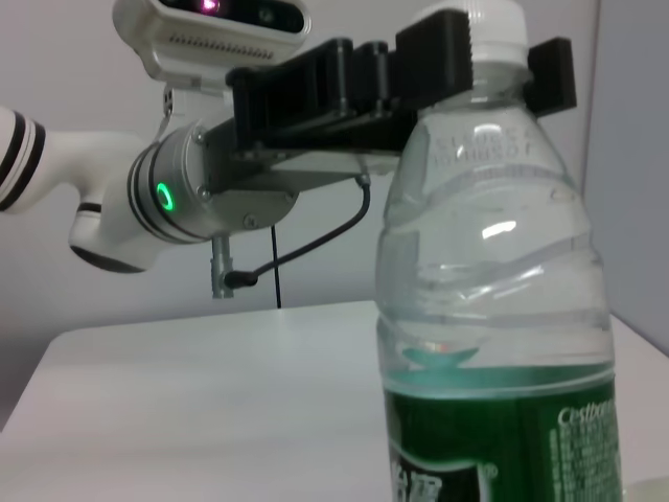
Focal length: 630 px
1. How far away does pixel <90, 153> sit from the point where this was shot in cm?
35.6 centimetres
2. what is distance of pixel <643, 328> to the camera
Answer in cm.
64.9 centimetres
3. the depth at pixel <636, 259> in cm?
64.9 centimetres
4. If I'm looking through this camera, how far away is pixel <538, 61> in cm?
12.2 centimetres
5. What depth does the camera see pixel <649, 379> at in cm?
56.5 centimetres
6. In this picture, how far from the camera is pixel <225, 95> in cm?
26.8 centimetres
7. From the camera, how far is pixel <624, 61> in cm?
63.2 centimetres
